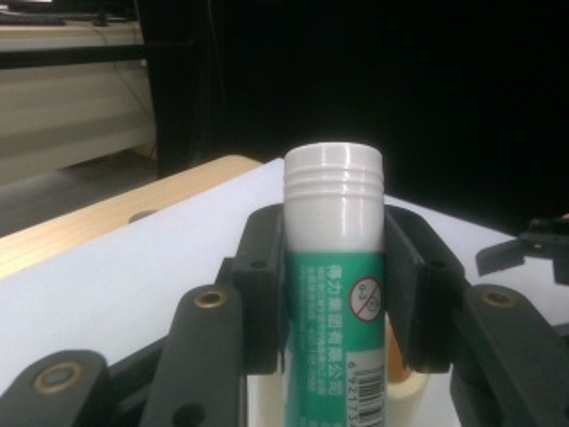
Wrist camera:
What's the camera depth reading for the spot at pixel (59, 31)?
1.31 m
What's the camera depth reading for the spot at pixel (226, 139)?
1.49 m
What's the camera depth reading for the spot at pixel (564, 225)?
0.31 m
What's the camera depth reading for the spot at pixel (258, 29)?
1.19 m
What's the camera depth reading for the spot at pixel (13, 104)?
1.30 m
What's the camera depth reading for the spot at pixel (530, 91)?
0.69 m
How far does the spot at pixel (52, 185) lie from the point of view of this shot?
1.81 m
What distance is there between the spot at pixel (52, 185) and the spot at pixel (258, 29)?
1.26 m
